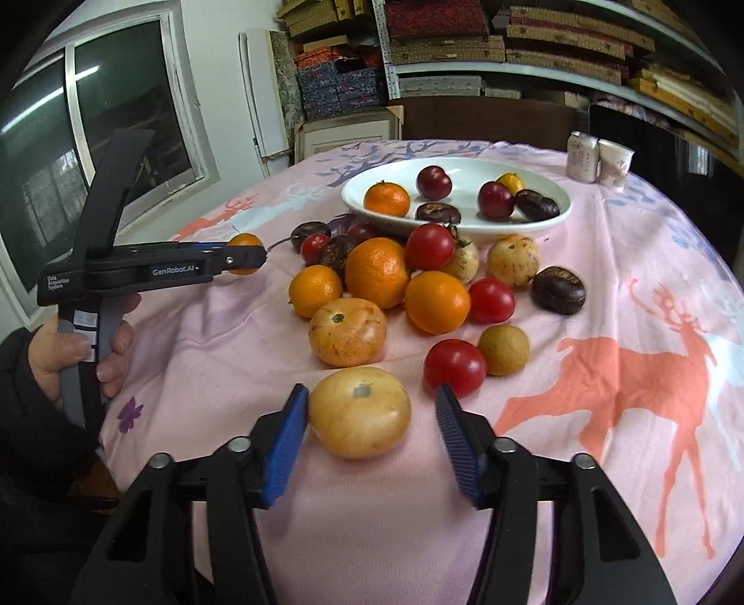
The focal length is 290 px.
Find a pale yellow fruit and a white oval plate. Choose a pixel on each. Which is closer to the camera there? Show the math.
Pale yellow fruit: pixel (361, 412), depth ≈ 10.4 cm
White oval plate: pixel (465, 170), depth ≈ 36.0 cm
Comparison: 10.4 < 36.0
Closer to the camera: pale yellow fruit
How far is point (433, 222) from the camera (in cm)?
23.2
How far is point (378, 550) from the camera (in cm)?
8.0
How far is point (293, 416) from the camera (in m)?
0.097
